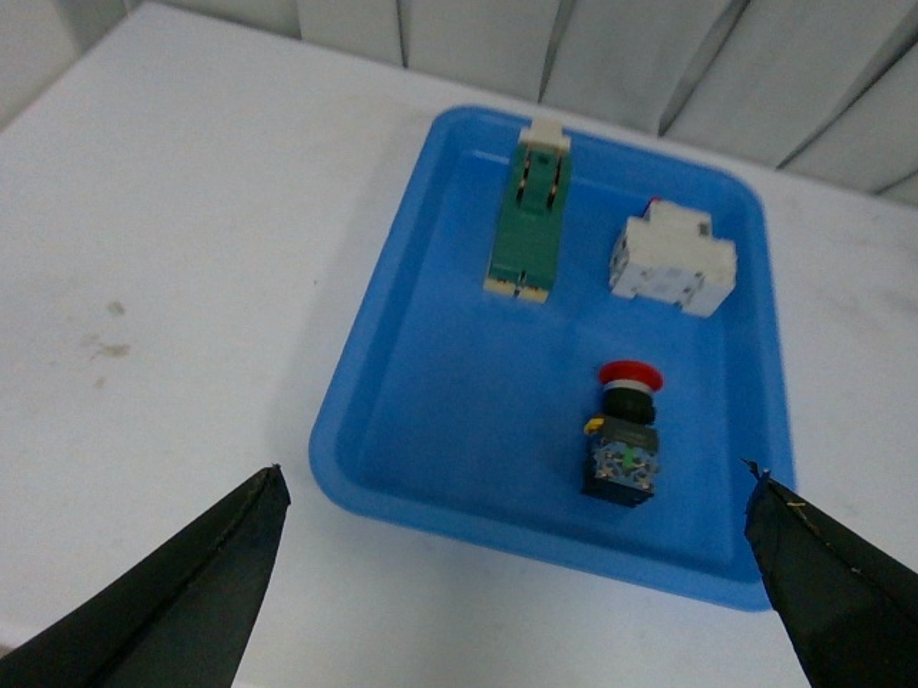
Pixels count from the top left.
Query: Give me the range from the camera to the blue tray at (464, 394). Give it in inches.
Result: About 13.6 inches from the camera.
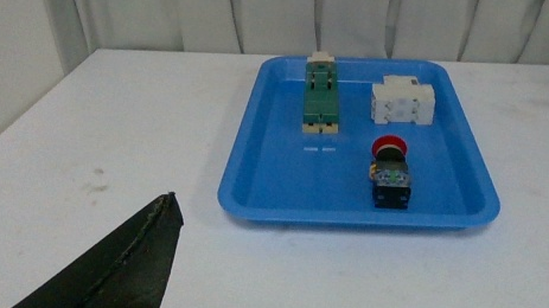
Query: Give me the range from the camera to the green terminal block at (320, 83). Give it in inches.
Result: About 24.0 inches from the camera.
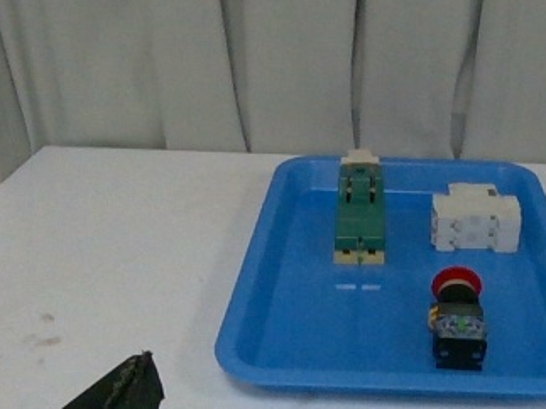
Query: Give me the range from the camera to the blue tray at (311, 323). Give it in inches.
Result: About 20.1 inches from the camera.
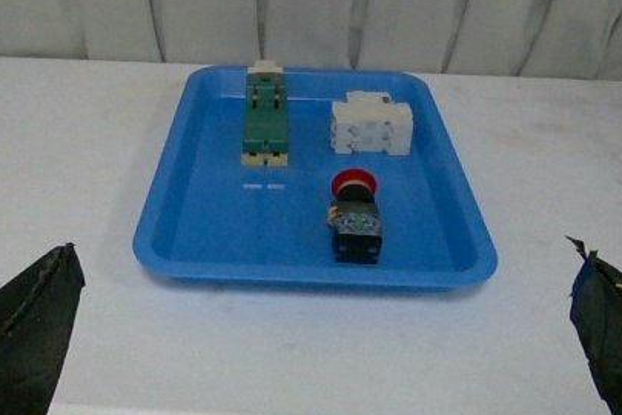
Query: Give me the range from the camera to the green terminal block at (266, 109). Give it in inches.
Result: About 23.7 inches from the camera.
